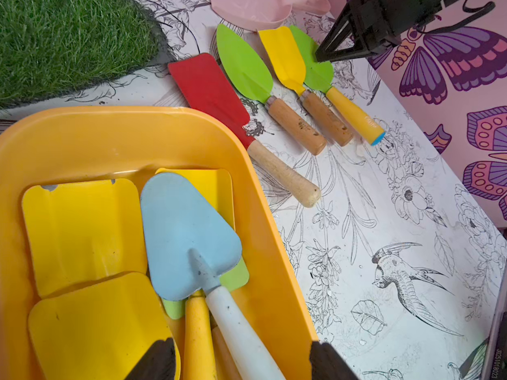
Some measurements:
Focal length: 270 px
(1) Which of the blue shovel at pixel (191, 234) and the box at pixel (120, 132) has the smaller distance to the fingertips? Answer in JSON.
Solution: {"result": "blue shovel"}
